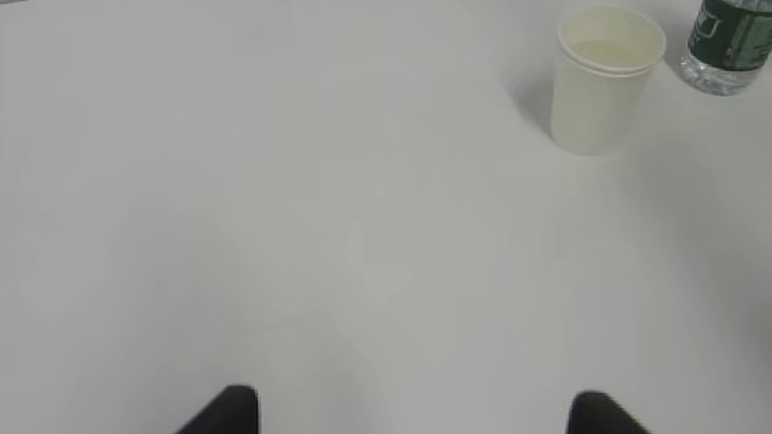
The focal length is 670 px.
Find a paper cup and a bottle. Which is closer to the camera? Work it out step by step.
Paper cup: at (604, 75), depth ≈ 43.2 cm
Bottle: at (737, 19), depth ≈ 48.6 cm
Depths: 43.2 < 48.6
Answer: paper cup
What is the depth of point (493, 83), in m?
0.540
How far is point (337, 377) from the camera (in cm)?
37.2
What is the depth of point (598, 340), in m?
0.388
